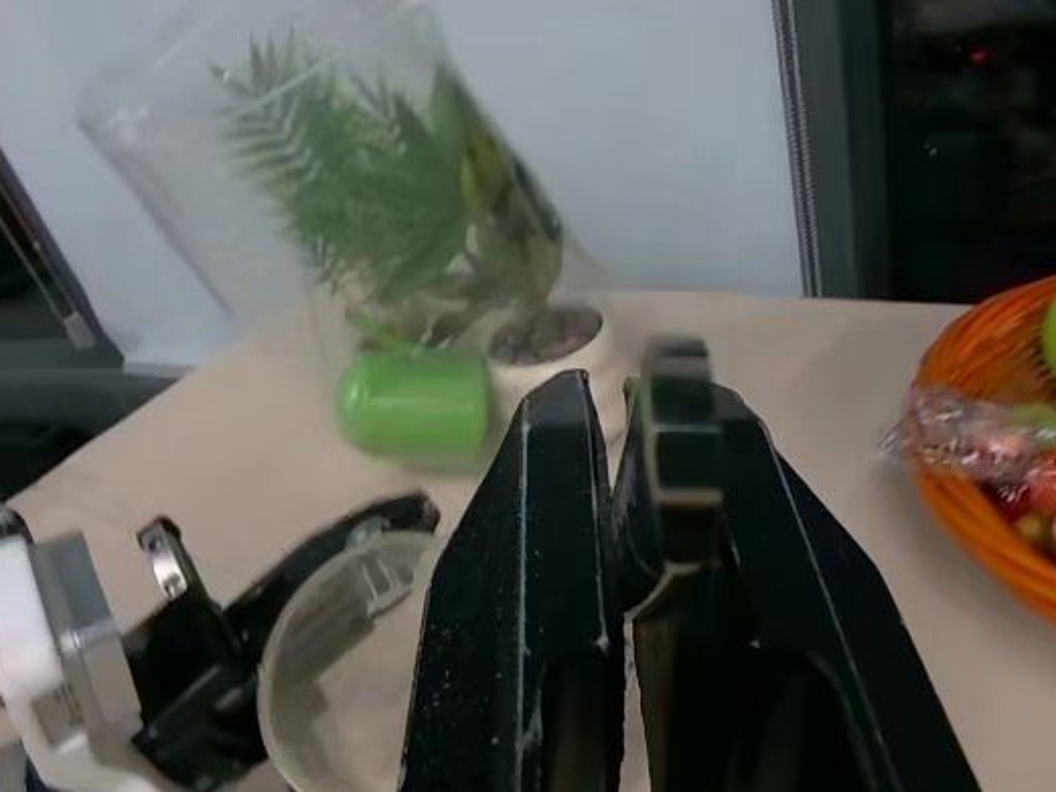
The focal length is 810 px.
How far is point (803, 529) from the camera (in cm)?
6.8
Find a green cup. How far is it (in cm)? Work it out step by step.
Location: (418, 398)
Endpoints: (337, 408), (493, 408)
Apparent size = 493 - 337 = 156 px
Physical size ≈ 9.2 cm
Depth = focal length * physical size / apparent size = 810 * 9.2 / 156 = 47.8 cm
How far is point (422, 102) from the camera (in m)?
0.390
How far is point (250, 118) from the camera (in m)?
0.395
